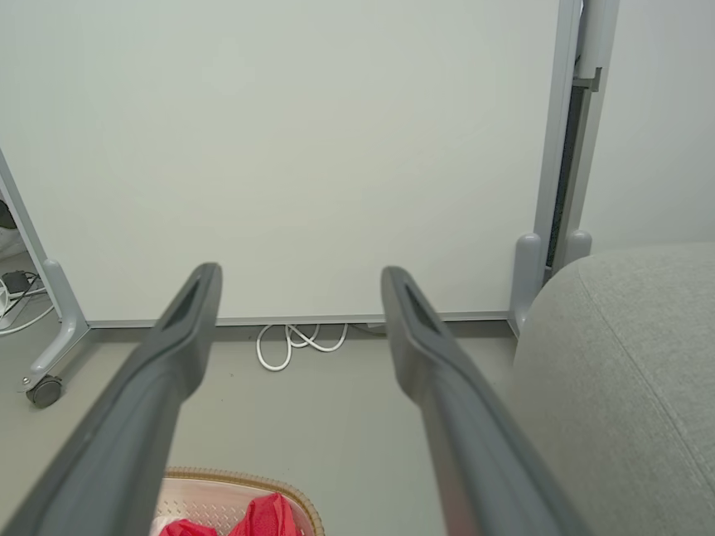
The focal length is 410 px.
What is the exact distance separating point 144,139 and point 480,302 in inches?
27.31

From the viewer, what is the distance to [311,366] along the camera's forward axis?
0.836 meters

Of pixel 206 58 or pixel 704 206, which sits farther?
pixel 704 206

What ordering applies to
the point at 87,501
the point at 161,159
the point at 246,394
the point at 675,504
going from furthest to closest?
the point at 246,394 > the point at 161,159 > the point at 675,504 > the point at 87,501

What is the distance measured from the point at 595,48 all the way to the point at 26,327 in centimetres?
139.6

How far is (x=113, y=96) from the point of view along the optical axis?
2.073 ft

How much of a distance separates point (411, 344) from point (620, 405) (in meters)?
0.311

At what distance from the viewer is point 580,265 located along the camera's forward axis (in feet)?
1.581

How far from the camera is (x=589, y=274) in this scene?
452mm

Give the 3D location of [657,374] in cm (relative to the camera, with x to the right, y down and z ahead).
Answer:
(21.6, 7.7, 31.6)

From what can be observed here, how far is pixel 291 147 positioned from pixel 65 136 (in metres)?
0.420

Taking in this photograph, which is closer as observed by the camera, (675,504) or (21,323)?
(675,504)

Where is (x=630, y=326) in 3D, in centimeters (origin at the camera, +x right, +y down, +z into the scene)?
(22.7, 4.9, 36.5)

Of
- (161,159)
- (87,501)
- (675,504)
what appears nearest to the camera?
(87,501)

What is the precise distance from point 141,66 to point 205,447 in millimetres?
648

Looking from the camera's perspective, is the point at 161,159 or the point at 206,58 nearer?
the point at 206,58

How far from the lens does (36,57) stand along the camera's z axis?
1.963ft

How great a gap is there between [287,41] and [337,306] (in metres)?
0.491

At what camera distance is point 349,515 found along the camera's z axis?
57.7 cm

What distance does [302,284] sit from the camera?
0.811 meters

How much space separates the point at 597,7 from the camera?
57.6cm

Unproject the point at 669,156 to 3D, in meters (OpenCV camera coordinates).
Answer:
(0.486, -0.174, 0.675)

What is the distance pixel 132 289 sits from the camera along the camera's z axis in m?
0.830
